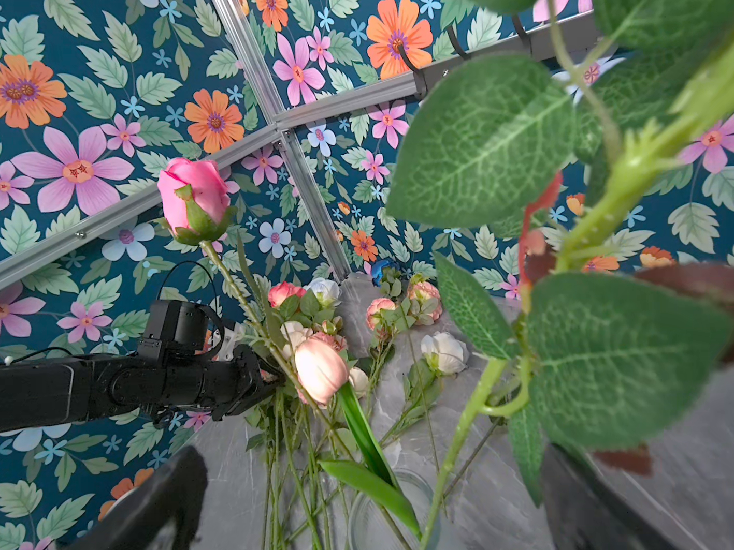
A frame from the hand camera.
The distance between the camera and the surface at 515,31 comes out to 42.1 cm.
The actual distance between the surface at 387,365 and the surface at 92,523 is close to 59.3 cm.
Of the two, the surface at 44,406 and the surface at 102,220, the one nearest the camera is the surface at 44,406.
Looking through the camera, the surface at 387,365 is about 63.9 cm away.
